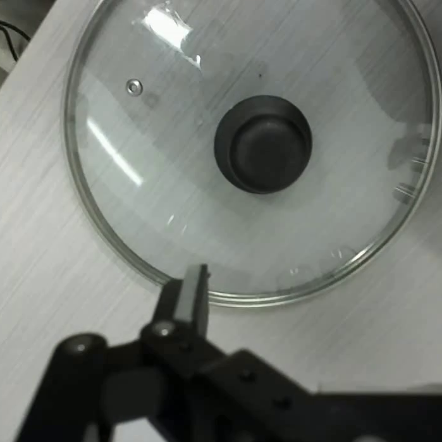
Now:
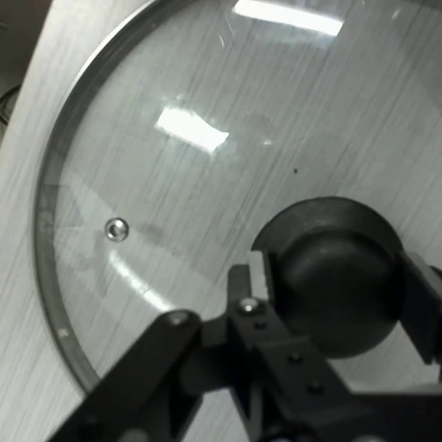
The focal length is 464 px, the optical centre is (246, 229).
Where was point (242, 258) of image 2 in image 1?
[212, 126]
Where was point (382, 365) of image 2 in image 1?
[282, 219]
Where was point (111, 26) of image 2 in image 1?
out of view
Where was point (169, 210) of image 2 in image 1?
[167, 84]
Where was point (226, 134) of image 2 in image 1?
[218, 41]
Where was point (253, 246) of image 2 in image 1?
[223, 118]
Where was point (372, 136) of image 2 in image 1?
[310, 66]
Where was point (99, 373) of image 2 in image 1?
[92, 189]
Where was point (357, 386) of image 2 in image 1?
[264, 229]
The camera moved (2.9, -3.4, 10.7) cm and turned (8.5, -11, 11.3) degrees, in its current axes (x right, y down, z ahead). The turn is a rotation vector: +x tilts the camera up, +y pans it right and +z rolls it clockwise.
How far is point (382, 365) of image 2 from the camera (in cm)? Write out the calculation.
Same point in image 1: (282, 219)
Lens distortion: small
Without the rotation = (282, 219) rotated by (-8.5, 11, -11.3) degrees = (378, 273)
Disparity in y = 273 - 365 = -92 px
Pixels from centre = 273 - 229 = 44 px
Depth = (focal length × move down - pixels from centre × move ahead) / disparity = (464 × (-3.4) - 44 × 10.7) / (-92) = (-1577.6 - 470.8) / (-92) = -2048.4 / (-92) = 22.3 cm
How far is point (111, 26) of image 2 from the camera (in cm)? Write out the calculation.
Same point in image 1: out of view, so can't triangulate
Estimated depth ≈ 18.8 cm
